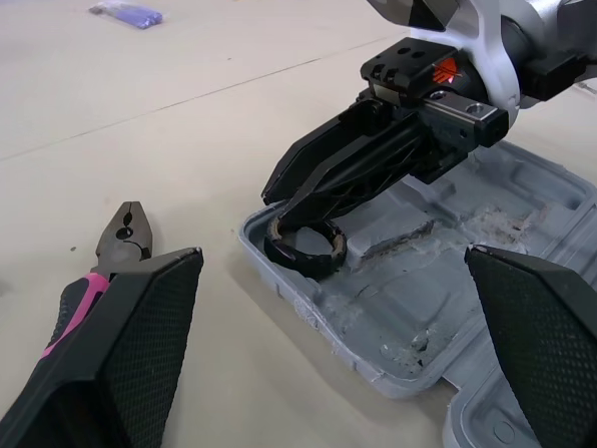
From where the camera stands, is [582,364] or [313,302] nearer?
[582,364]

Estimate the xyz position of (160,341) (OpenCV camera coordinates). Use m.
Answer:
(-0.026, 0.023, 0.075)

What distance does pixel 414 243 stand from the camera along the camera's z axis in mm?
227

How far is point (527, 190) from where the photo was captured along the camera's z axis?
0.27 meters

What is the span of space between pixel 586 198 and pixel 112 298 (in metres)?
0.27

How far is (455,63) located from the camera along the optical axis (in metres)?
0.17

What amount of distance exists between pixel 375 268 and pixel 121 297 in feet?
0.54

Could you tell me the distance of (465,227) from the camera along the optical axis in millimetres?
239

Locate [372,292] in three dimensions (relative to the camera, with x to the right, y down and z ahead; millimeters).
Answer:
(39, 36, 207)

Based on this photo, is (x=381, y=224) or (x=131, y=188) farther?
(x=131, y=188)

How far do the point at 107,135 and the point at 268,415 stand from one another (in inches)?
10.81

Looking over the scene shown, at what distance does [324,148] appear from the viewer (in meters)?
0.22

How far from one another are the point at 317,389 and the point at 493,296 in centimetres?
11.3

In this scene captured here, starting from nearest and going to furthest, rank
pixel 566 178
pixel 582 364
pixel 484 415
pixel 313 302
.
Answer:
pixel 582 364 → pixel 484 415 → pixel 313 302 → pixel 566 178

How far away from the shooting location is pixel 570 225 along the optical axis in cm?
23.4

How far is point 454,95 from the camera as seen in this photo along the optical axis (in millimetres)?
171

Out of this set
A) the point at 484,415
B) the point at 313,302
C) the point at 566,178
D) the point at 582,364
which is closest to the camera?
the point at 582,364

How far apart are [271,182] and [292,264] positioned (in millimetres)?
48

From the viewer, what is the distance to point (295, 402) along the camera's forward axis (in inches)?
6.86

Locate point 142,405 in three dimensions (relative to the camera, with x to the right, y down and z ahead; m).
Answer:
(-0.027, 0.031, 0.067)

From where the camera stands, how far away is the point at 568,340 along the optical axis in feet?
0.21

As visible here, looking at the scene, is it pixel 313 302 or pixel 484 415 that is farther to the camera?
pixel 313 302

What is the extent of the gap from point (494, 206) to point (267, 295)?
161 millimetres
